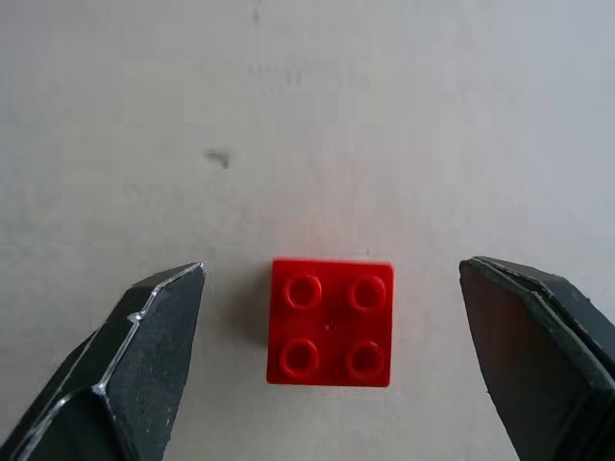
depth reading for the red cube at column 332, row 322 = 9.2 cm.
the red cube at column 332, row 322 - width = 3.0 cm.
